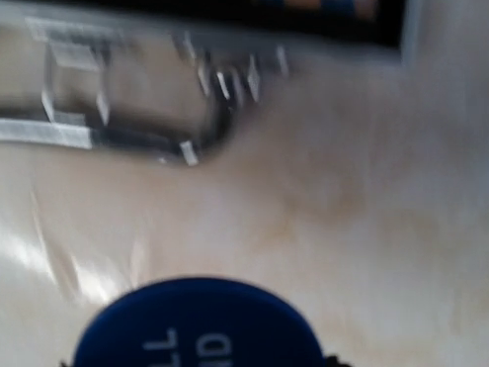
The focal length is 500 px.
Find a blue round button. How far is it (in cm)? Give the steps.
Pixel: (191, 321)
Edge pixels: (93, 322), (305, 322)
Apparent span = 305 − 93 = 212 px
Physical span ≈ 3.6 cm
Depth = focal length × physical span / apparent span = 500 × 3.6 / 212 = 8.5 cm
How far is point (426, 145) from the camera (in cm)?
18.5
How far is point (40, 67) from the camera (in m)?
0.171
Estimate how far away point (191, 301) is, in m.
0.081
